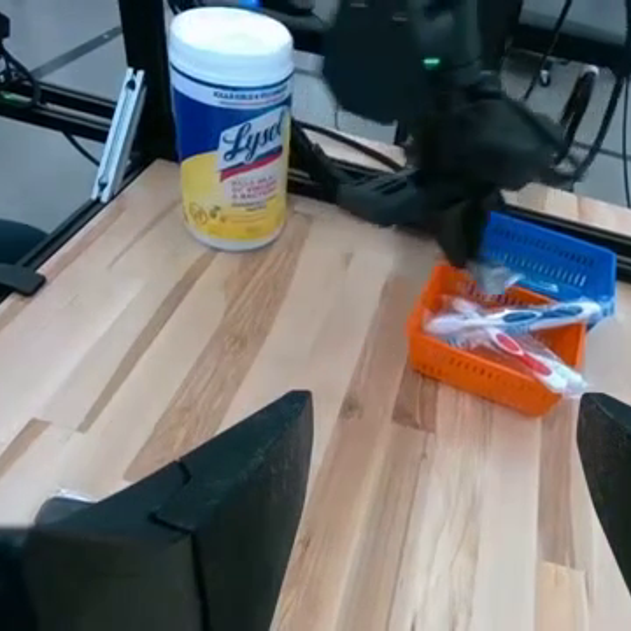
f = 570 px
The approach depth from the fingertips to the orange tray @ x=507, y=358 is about 0.354 m.
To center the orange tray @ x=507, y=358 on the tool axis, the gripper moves 0.087 m to the right and 0.151 m down.
